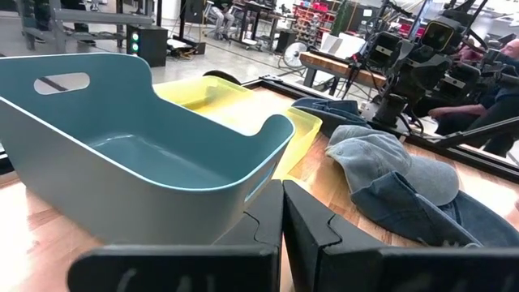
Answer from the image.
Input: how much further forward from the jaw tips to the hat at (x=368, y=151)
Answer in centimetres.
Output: 28.0 centimetres
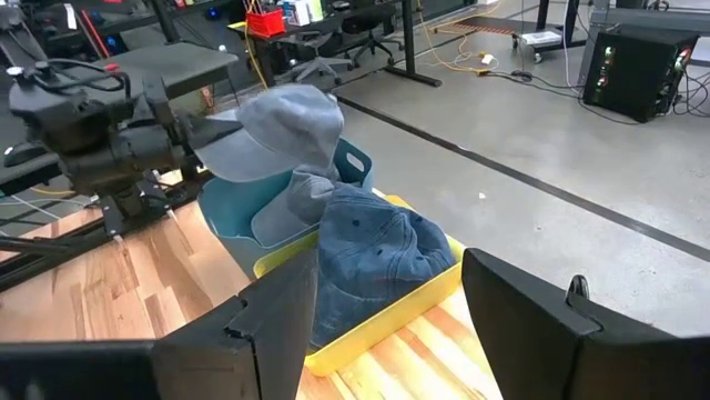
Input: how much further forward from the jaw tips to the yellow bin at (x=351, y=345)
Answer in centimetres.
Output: 25.0 centimetres
